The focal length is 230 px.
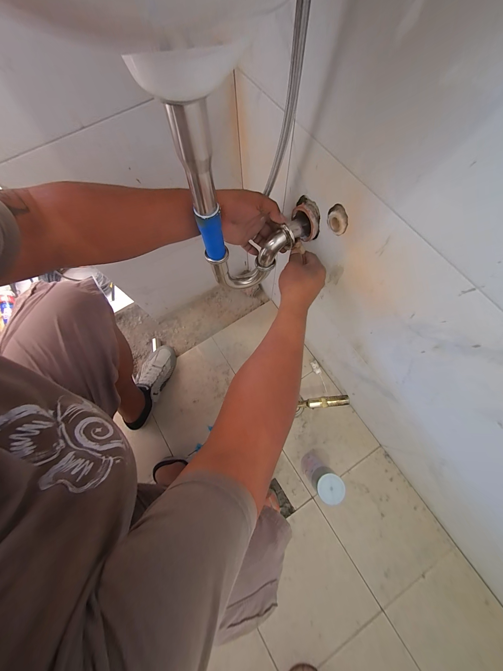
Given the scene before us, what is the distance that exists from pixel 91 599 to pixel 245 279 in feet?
1.503

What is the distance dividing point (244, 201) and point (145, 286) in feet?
1.460

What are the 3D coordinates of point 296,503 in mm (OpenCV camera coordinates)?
(135, 500, 684)

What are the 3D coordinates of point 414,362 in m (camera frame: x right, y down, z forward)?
(0.278, 0.047, 0.392)

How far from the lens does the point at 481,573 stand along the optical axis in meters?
0.613

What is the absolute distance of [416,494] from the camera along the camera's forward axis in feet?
2.242

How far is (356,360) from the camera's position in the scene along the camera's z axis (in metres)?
0.560

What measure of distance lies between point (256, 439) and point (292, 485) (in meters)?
0.574

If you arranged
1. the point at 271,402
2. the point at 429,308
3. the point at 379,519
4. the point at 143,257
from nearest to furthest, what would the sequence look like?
the point at 271,402, the point at 429,308, the point at 143,257, the point at 379,519

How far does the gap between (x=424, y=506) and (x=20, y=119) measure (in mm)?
1180

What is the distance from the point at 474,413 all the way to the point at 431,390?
0.200 ft

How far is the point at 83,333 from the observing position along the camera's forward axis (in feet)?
1.376

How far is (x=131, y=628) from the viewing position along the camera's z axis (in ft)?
0.439

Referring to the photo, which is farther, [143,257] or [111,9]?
[143,257]

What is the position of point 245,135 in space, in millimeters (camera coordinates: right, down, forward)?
(-12, -403, 463)

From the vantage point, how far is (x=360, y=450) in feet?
2.353

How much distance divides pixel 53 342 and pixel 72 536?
1.116 feet

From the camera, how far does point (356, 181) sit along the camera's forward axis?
294 millimetres

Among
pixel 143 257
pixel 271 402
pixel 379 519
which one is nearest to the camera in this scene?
pixel 271 402

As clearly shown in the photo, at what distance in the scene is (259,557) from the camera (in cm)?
31.2

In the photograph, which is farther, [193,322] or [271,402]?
[193,322]

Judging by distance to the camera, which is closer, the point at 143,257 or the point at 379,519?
the point at 143,257

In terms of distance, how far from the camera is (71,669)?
0.364 feet
